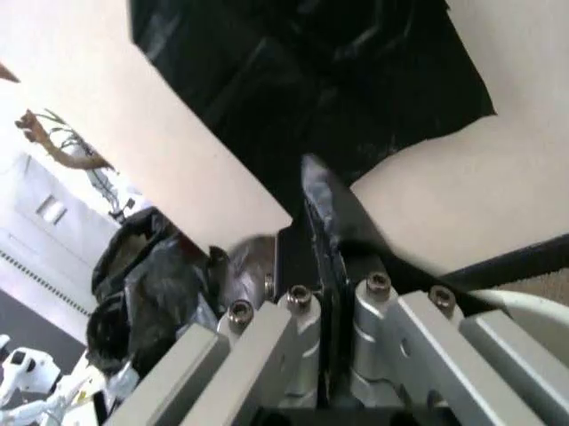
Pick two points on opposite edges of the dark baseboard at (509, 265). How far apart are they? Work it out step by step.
Physical size ≈ 4.8 cm
Opposite edges: (505, 253), (514, 280)
Apparent size = sqrt((514 - 505)^2 + (280 - 253)^2) = 28 px
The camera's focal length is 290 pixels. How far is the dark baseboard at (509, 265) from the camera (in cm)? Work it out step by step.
Distance from the camera = focal length * physical size / apparent size = 290 * 4.8 / 28 = 49.7 cm
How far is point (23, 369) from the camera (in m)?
2.526
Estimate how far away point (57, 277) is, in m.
1.105
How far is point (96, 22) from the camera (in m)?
0.487
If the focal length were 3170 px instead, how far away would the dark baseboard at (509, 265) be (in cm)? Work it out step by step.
Distance from the camera = focal length * physical size / apparent size = 3170 * 4.8 / 28 = 543.4 cm
